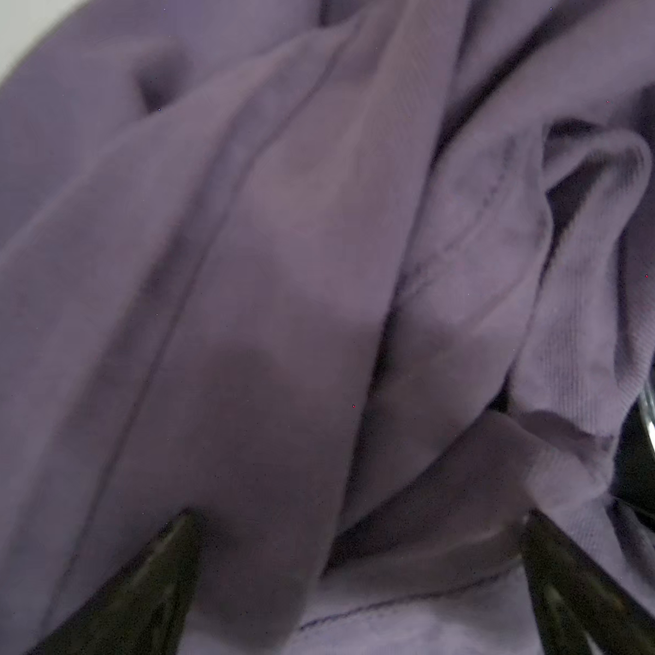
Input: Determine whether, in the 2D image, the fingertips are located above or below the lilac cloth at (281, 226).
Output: Below
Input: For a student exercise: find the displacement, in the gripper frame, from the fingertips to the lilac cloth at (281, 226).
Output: Left by 1.9 centimeters, up by 6.6 centimeters and forward by 3.1 centimeters
